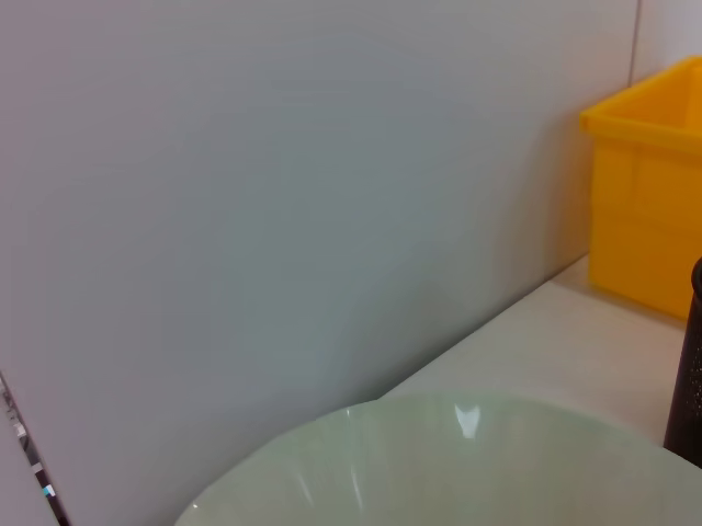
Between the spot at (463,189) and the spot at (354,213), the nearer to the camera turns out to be the spot at (354,213).
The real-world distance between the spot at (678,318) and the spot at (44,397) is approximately 34 centimetres.
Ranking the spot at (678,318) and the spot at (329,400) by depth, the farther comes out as the spot at (678,318).
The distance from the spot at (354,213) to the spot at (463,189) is 8 centimetres.
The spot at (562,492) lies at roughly 25 centimetres from the camera.
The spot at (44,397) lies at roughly 24 centimetres from the camera.
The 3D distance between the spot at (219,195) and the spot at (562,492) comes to 17 centimetres.
